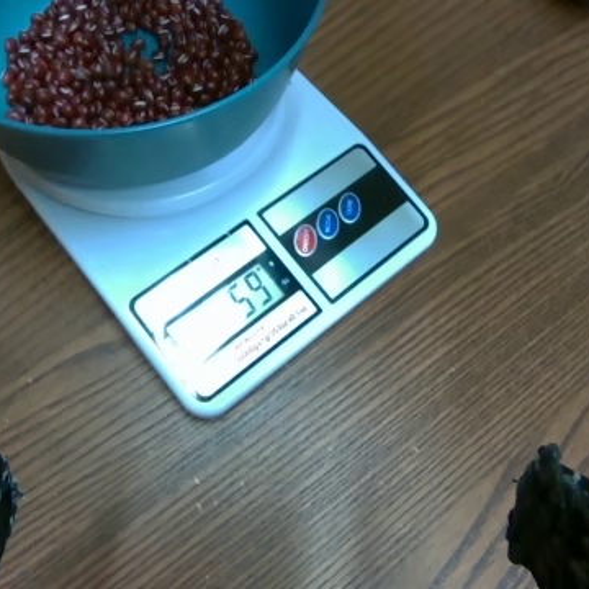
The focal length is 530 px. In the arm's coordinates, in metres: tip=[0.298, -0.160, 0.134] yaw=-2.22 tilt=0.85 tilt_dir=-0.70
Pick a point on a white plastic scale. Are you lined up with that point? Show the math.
White plastic scale: at (229, 256)
Going straight down, the gripper lands at: (251, 500)
Gap right in the image ≈ -0.012 m
Gap up in the image ≈ 0.104 m
Image right, in the arm's axes = (cos(yaw), sin(yaw)) = (cos(-2.22), sin(-2.22)) = (-0.605, -0.797)
Image up, in the arm's axes = (-sin(yaw), cos(yaw)) = (0.797, -0.605)
Move = gap right × image right + gap up × image up = -0.012 × (-0.605, -0.797) + 0.104 × (0.797, -0.605) = (0.090, -0.053) m
Target = tip + move = (0.298, -0.160) + (0.090, -0.053) = (0.388, -0.213) m
Distance to move = √(0.090² + (-0.053)²) = 0.104 m
Lined up (within 0.02 m)? 0.104 ≥ 0.02, so no
